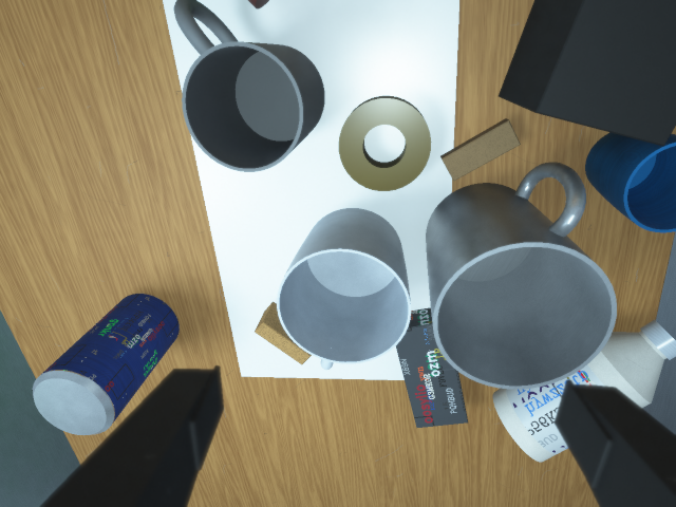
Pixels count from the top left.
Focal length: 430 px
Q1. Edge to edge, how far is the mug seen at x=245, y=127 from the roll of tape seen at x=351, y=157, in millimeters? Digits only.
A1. 19

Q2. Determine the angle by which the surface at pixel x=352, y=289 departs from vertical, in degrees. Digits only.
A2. 90

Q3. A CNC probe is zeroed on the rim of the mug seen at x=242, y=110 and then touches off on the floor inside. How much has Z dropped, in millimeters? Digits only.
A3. 88

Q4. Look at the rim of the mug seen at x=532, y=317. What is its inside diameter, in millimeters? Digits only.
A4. 94

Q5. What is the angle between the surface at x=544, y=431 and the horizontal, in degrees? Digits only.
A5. 21

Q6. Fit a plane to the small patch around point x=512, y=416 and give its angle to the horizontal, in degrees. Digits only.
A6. 58

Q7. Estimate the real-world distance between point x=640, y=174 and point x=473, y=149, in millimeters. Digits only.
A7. 128

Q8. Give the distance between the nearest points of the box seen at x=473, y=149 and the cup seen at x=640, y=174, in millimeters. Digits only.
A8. 53

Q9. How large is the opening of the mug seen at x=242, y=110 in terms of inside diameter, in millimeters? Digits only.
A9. 68

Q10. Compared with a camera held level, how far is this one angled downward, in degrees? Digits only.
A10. 64

